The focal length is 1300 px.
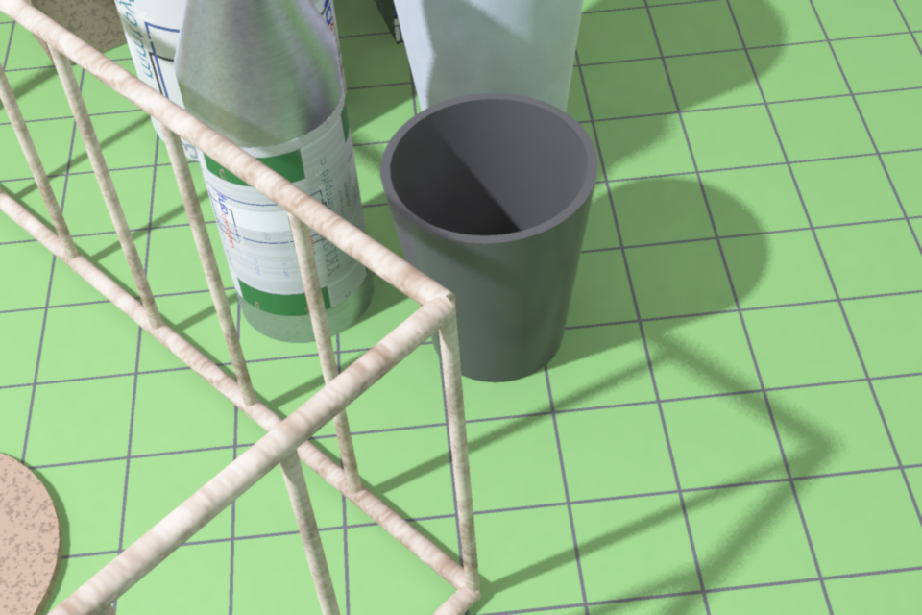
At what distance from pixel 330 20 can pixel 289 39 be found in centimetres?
13.4

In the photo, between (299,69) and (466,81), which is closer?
(299,69)

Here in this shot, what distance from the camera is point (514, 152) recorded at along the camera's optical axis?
0.43 metres

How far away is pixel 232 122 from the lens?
38.6cm

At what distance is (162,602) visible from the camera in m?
0.40

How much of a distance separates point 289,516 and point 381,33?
0.814 ft

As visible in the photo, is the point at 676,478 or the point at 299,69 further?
the point at 676,478

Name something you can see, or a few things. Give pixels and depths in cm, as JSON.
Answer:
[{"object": "cup", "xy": [495, 191], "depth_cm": 44.6}]

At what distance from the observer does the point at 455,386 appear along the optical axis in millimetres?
312

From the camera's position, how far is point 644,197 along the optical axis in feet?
1.65

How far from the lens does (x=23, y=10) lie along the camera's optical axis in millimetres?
369

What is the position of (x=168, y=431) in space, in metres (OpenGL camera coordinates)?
(-0.099, -0.042, -0.441)

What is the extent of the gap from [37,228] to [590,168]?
22.5 centimetres

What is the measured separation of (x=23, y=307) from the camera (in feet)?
1.58

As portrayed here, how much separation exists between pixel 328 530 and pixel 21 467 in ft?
0.35

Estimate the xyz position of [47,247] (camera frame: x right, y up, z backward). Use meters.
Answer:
(-0.157, 0.023, -0.495)

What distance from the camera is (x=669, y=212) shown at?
1.626 feet

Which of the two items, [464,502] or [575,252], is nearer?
[464,502]
